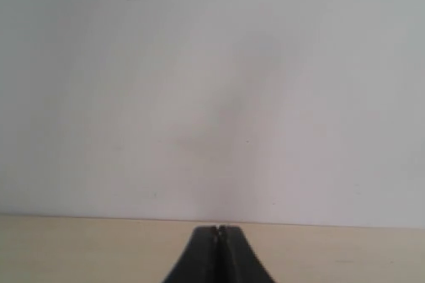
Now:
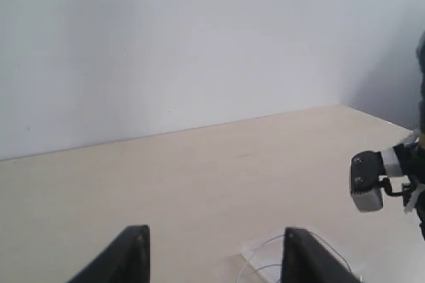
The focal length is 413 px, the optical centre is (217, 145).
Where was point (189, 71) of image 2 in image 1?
[301, 170]
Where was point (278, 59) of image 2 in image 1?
[388, 173]
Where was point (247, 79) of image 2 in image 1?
[355, 187]
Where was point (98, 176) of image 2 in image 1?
hidden
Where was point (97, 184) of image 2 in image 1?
hidden
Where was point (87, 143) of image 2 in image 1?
[199, 218]
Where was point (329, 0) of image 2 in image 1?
out of view
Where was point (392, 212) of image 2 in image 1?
out of view
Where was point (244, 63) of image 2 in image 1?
[354, 171]
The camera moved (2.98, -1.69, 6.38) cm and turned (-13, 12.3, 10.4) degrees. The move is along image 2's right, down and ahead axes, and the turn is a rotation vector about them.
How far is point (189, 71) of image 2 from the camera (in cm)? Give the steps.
Same point in image 1: (301, 170)
Lens distortion: small
Corrected for the turn = (301, 170) rotated by (13, -12.3, -10.4) degrees = (206, 69)
Disparity in x = 206 - 189 = 17 px
Pixels from centre = 206 - 217 = -11 px
Depth = (focal length * move right - pixels from centre * move ahead) / disparity = (413 * 2.98 - (-11) * 6.38) / 17 = (1230.74 - (-70.18)) / 17 = 1300.92 / 17 = 76.5 cm
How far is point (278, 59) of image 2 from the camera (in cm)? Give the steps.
Same point in image 1: (388, 173)
Lens distortion: small
Corrected for the turn = (388, 173) rotated by (13, -12.3, -10.4) degrees = (287, 58)
Disparity in x = 287 - 278 = 9 px, too small to triangulate
Estimated depth ≈ 89.9 cm
